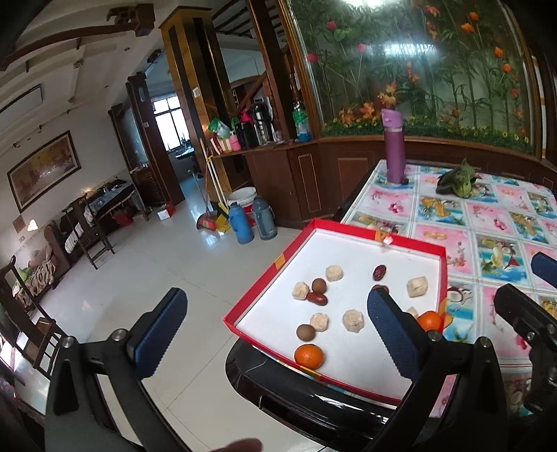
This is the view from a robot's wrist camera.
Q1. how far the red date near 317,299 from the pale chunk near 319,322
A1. I get 3.8 cm.

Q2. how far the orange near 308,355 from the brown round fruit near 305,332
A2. I get 4.2 cm.

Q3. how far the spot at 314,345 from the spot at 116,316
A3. I get 191.9 cm.

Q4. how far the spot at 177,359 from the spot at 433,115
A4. I get 221.1 cm.

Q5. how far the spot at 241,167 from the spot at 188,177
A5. I get 273.0 cm.

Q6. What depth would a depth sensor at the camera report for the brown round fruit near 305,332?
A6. Close to 23.7 cm.

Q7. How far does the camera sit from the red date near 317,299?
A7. The camera is 27.7 cm from the red date near 317,299.

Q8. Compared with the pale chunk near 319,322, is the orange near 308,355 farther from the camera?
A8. No.

